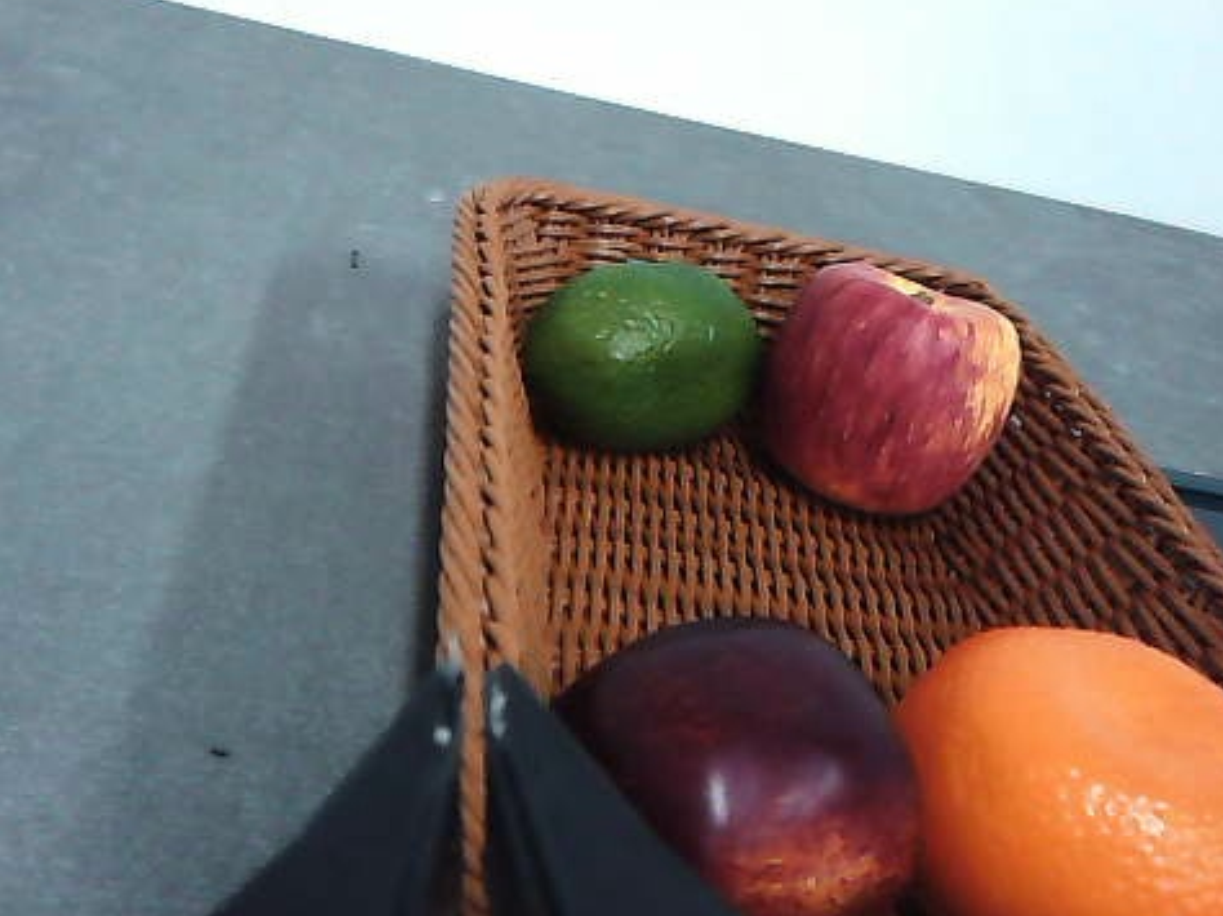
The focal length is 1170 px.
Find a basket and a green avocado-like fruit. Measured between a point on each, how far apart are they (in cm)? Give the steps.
Basket: pixel (488, 504), depth: about 24.4 cm
Green avocado-like fruit: pixel (638, 354), depth: about 33.5 cm
Difference across the image: about 5.7 cm
Depth difference = 33.5 - 24.4 = 9.1 cm
Distance = sqrt(difference across the image^2 + depth difference^2) = sqrt(5.7^2 + 9.1^2) = 10.7 cm
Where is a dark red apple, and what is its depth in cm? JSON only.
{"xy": [749, 775], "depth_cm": 19.2}
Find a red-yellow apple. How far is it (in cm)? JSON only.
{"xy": [894, 388], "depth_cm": 33.2}
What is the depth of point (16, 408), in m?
0.34
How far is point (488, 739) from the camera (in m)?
0.11
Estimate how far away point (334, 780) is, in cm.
25.6
